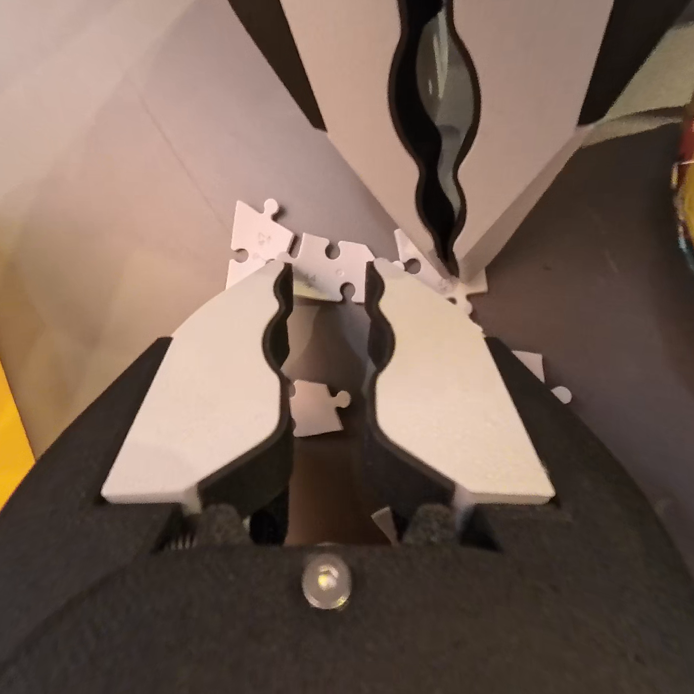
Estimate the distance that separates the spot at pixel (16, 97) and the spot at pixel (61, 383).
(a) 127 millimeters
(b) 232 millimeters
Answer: (a)
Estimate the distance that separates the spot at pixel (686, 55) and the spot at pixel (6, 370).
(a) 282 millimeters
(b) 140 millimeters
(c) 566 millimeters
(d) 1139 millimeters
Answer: (a)
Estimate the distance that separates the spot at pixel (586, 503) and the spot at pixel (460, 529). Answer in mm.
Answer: 19 millimeters.
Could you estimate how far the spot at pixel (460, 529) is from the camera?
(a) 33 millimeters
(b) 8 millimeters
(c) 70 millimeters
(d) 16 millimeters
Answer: (c)
